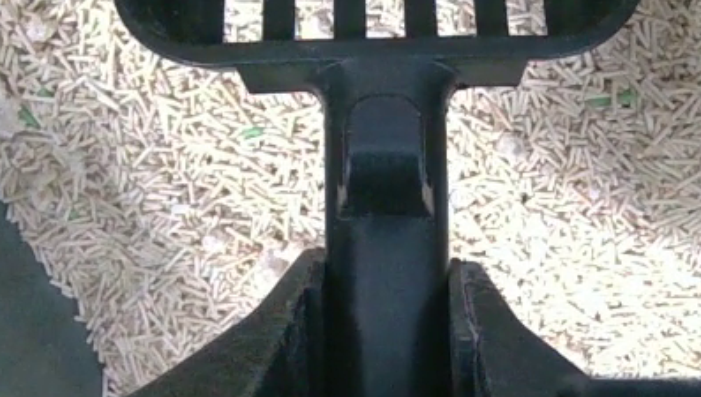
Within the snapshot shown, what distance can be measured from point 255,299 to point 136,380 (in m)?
0.049

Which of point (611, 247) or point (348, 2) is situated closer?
point (348, 2)

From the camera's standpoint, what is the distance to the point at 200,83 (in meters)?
0.211

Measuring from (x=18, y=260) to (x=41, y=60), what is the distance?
0.197 feet

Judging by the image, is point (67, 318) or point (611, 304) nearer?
point (611, 304)

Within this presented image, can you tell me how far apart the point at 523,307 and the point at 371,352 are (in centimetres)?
11.2

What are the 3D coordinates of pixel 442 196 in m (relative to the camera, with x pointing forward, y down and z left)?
(0.130, 0.000, -0.016)

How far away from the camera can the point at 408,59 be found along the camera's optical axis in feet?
0.450

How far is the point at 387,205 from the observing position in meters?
0.126

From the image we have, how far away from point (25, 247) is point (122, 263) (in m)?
0.030

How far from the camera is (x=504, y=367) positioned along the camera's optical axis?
0.090 m

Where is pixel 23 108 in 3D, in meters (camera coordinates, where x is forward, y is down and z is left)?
(0.218, -0.025, 0.088)

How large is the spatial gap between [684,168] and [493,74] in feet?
0.283

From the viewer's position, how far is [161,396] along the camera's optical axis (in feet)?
0.291

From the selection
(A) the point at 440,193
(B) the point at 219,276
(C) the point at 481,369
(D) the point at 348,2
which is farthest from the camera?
(B) the point at 219,276

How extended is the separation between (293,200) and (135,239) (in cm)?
4.9

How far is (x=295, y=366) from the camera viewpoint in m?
0.103

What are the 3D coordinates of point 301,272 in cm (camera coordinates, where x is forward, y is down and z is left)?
(13.8, 1.3, 0.8)

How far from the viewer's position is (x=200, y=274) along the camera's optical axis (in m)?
0.229

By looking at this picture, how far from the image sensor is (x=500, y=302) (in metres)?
0.118

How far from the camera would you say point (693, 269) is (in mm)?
206

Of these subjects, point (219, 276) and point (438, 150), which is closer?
point (438, 150)

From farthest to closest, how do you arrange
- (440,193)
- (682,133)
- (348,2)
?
(682,133) → (348,2) → (440,193)
